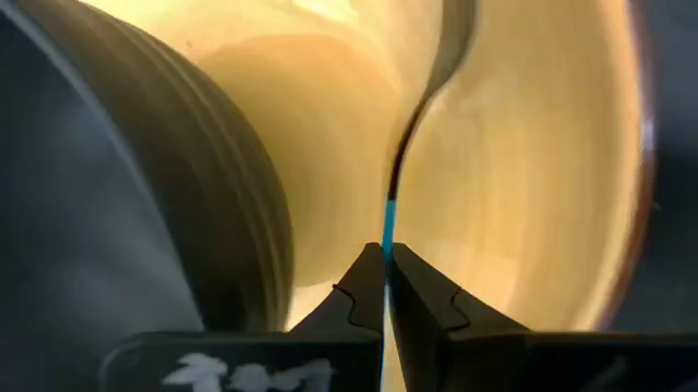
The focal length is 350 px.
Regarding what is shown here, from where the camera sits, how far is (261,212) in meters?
0.10

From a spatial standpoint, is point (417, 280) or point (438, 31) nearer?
point (417, 280)

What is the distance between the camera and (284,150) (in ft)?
0.43

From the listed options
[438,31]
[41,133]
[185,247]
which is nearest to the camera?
[185,247]

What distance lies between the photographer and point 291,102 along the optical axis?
0.12 m

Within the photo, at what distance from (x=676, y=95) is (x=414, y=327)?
8.8 centimetres

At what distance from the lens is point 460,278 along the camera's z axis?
121 millimetres

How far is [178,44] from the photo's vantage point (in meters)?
0.13

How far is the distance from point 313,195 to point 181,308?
7.2cm

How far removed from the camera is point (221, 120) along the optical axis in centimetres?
10.0

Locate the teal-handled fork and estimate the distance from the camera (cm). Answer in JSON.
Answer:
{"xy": [422, 105], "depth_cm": 11.2}

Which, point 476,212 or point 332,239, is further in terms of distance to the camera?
point 332,239

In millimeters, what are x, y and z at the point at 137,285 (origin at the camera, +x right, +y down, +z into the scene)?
(-88, 36, 145)

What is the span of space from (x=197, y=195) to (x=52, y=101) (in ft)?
0.29

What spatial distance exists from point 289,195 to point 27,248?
0.10 m

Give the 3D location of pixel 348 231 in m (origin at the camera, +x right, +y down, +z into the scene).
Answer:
(-0.001, 0.013, 0.135)

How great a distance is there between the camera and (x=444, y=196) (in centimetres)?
11.8

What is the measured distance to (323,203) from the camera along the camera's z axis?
0.13 m
